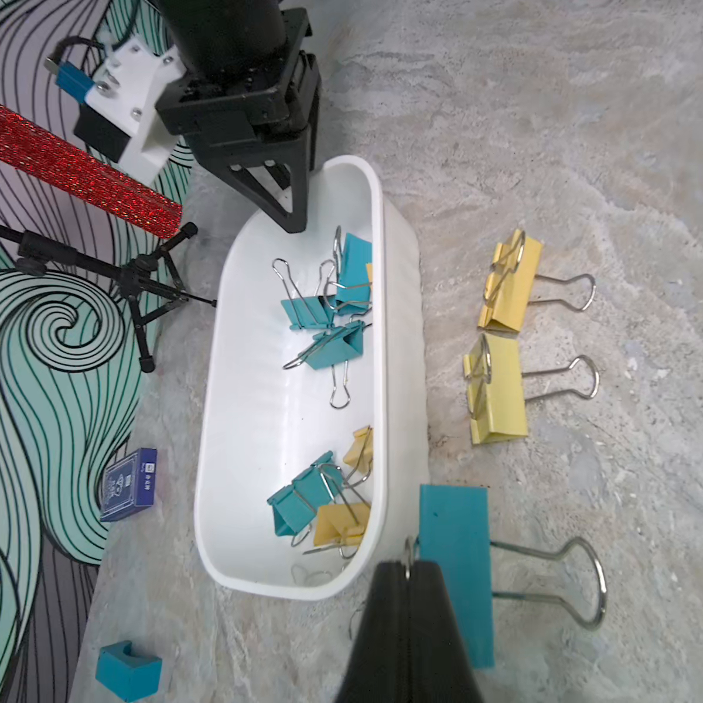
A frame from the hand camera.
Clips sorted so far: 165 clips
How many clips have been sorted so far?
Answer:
165 clips
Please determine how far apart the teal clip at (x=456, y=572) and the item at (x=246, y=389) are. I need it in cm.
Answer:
24 cm
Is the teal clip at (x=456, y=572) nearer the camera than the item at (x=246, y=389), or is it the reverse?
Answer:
the teal clip
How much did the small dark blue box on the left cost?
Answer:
I can't tell its price from the photo.
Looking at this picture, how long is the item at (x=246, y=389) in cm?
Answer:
24 cm
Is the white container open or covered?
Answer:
It is open, with no lid on it.
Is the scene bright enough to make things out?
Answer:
Yes, it is well lit.
